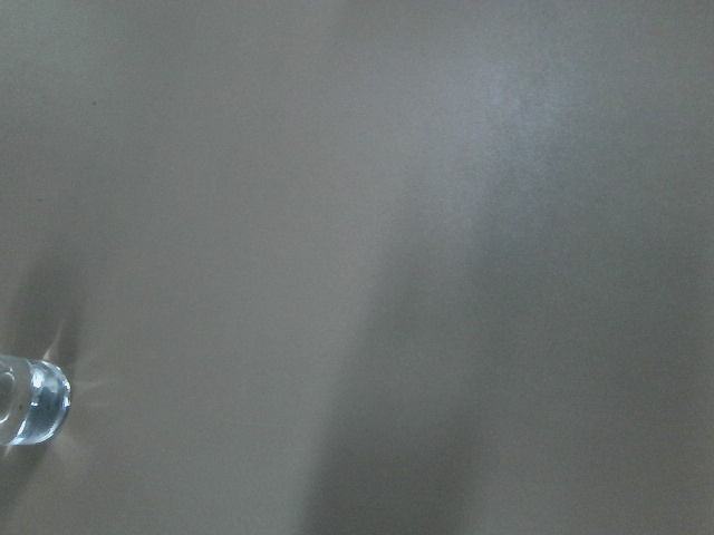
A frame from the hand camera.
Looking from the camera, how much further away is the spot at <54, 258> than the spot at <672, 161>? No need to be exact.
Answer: The camera's distance to the spot at <54, 258> is greater than its distance to the spot at <672, 161> by 60 mm.
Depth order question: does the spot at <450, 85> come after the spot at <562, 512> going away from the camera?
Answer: yes
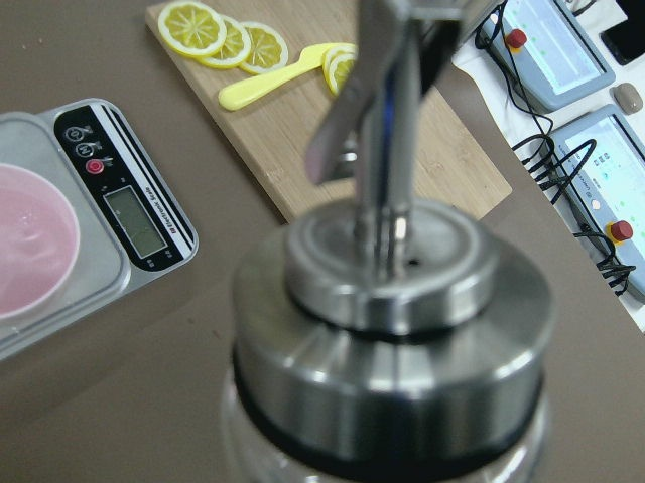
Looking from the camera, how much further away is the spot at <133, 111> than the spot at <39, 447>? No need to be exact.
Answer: The camera's distance to the spot at <133, 111> is greater than its distance to the spot at <39, 447> by 94 mm.
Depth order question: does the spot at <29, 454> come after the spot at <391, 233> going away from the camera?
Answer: yes
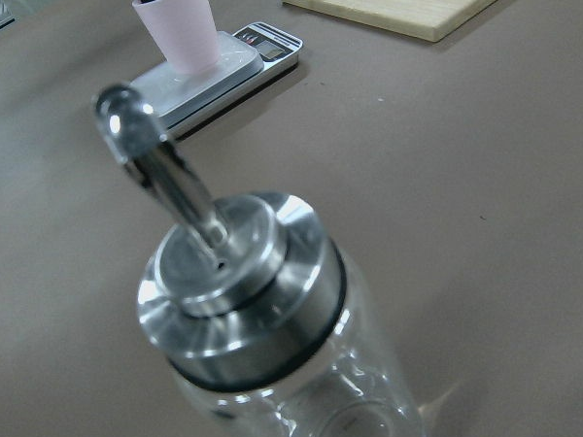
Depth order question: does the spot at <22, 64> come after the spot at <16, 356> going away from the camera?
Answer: yes
